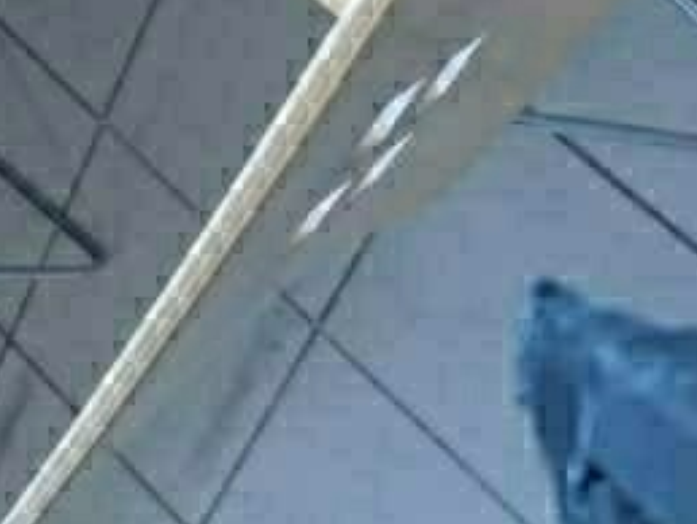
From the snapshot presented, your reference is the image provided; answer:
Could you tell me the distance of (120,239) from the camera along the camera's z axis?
1529 millimetres

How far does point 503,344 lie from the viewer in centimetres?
134.2

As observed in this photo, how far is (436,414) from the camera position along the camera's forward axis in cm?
138.8

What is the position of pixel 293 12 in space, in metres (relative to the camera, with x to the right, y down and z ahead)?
(-0.043, -0.195, 1.352)

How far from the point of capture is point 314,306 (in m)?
1.425

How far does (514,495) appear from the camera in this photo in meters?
1.369

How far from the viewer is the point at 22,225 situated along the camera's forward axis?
159.7 cm

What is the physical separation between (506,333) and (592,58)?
232mm

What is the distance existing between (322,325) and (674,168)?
13.46 inches

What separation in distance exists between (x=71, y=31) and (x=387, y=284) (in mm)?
366

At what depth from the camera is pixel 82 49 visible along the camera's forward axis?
1.492 m

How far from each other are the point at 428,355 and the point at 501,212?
0.142m

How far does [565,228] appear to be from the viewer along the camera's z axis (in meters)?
1.276

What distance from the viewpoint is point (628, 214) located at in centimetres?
124.4

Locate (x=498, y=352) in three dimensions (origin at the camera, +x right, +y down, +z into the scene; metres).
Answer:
(0.115, 0.069, 1.343)

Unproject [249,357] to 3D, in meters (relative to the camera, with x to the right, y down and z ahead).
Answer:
(-0.084, 0.081, 1.482)
